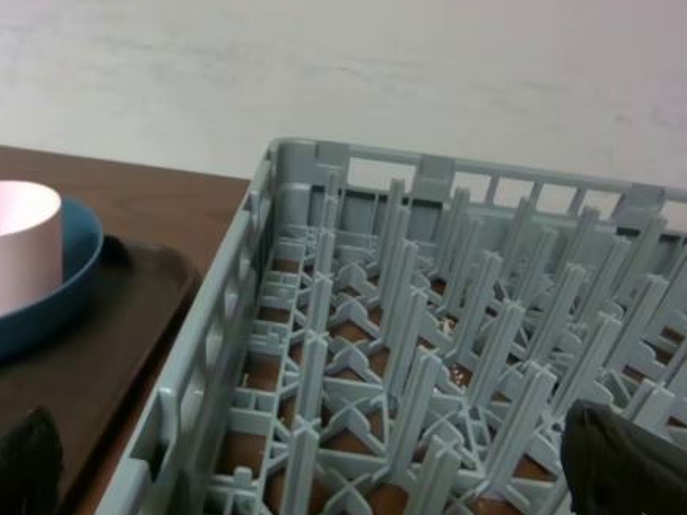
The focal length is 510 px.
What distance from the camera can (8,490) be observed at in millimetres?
75

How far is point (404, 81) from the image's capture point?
546mm

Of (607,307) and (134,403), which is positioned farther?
(607,307)

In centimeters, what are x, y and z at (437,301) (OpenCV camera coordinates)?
(7.5, 3.6, 42.4)

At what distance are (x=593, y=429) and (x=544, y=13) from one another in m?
0.525

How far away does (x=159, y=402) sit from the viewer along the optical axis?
183 mm

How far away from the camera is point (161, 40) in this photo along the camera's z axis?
1.747 feet

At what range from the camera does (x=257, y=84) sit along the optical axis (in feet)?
1.812

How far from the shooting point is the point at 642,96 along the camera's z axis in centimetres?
54.7

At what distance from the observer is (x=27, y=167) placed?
556 millimetres

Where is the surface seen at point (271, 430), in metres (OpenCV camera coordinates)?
(-0.040, 0.096, 0.280)

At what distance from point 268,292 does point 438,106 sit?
295 millimetres

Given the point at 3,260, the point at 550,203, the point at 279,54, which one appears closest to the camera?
the point at 3,260

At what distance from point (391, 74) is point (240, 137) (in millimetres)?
181

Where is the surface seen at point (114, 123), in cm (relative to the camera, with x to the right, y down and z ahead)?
(-26.9, -15.7, 57.8)

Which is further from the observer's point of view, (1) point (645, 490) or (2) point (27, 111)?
(2) point (27, 111)

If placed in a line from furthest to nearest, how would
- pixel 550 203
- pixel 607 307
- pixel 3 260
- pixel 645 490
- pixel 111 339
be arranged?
pixel 550 203 > pixel 607 307 > pixel 111 339 > pixel 3 260 > pixel 645 490

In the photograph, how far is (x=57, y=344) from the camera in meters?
0.329

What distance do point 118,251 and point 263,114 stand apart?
233mm

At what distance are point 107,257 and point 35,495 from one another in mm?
373

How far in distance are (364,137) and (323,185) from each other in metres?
0.152

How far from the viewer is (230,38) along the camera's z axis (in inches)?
20.90

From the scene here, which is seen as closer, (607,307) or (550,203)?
(607,307)
